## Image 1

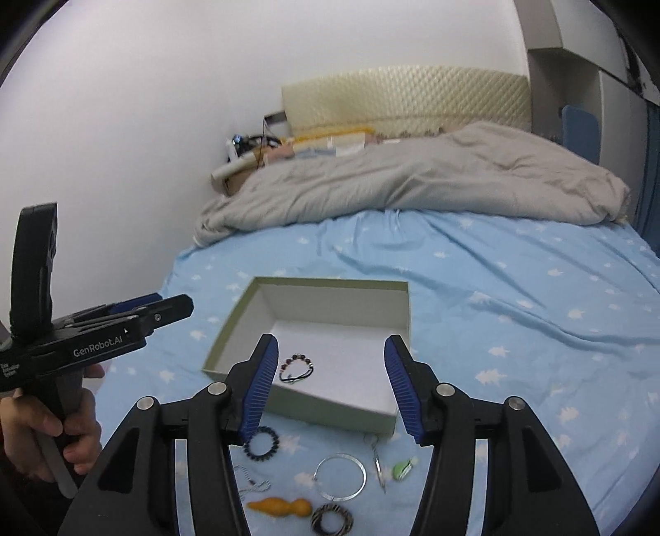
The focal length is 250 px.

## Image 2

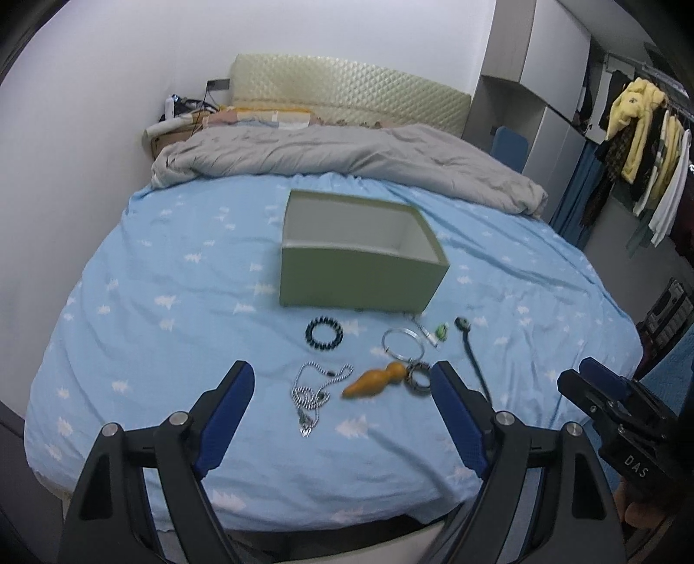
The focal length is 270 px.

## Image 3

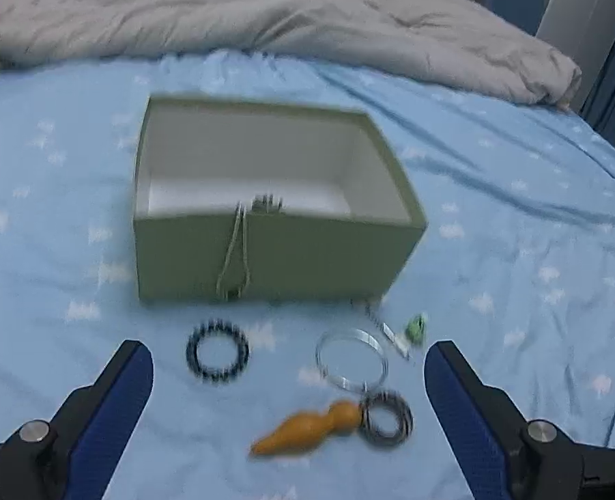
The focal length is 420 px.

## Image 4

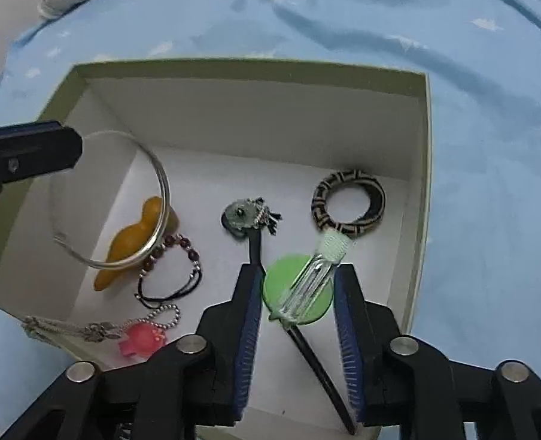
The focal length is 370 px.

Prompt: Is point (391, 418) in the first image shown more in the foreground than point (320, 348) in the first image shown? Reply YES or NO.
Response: YES

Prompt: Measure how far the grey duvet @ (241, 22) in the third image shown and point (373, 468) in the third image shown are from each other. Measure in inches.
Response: 29.9

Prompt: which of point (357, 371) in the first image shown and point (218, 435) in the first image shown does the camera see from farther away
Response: point (357, 371) in the first image shown

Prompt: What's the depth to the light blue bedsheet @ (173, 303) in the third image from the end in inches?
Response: 14.2

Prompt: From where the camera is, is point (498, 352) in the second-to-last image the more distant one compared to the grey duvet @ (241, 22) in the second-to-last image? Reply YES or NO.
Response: NO

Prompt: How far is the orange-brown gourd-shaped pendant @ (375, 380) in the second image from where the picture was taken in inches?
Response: 12.2

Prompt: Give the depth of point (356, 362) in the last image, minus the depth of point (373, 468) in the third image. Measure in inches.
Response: -8.4

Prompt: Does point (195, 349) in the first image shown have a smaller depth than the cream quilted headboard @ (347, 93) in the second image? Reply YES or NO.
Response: YES

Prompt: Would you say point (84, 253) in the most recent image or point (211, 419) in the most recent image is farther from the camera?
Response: point (84, 253) in the most recent image

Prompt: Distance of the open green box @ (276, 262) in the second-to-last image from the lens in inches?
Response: 13.8

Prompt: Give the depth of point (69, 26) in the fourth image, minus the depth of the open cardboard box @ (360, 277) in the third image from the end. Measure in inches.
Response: 5.4

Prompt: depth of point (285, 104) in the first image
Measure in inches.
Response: 58.2

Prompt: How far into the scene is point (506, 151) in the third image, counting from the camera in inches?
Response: 29.0

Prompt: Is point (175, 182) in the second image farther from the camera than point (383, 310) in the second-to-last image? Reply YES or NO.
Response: YES

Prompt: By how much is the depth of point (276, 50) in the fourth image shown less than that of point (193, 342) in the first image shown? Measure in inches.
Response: 5.3

